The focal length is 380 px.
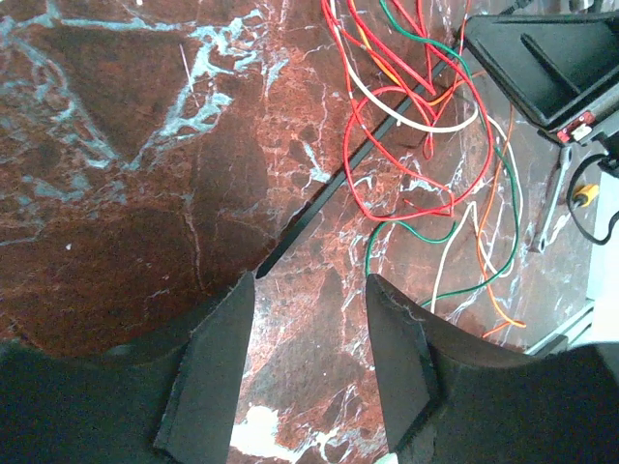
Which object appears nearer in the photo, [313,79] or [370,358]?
[313,79]

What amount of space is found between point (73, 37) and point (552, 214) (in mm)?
473

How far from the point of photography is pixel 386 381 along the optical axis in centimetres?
10.7

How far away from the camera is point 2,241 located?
0.097m

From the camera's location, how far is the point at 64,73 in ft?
0.333

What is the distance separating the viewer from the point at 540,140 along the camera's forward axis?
1.221ft

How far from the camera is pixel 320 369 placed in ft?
0.614

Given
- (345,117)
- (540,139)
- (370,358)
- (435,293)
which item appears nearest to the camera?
(345,117)

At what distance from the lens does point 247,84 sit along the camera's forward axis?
14.1 cm

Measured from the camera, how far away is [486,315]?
32.7cm

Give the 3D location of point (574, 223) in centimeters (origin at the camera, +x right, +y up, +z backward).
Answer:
(35.1, 1.3, -50.0)

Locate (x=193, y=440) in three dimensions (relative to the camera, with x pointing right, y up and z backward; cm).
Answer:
(-2.6, -4.6, -8.4)

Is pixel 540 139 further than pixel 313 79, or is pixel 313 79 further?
pixel 540 139

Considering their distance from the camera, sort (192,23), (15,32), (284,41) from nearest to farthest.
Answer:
(15,32) < (192,23) < (284,41)

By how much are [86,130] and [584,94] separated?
248 mm

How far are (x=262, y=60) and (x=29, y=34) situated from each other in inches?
2.90

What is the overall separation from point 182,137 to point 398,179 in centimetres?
12.8

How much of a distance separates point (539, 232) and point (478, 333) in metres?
0.151

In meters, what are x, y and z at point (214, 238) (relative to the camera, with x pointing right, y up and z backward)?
(-0.035, -0.002, -0.139)

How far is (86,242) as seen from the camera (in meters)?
0.110

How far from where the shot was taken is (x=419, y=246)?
23.8 cm

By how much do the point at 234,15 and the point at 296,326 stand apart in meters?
0.128

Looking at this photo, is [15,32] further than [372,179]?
No
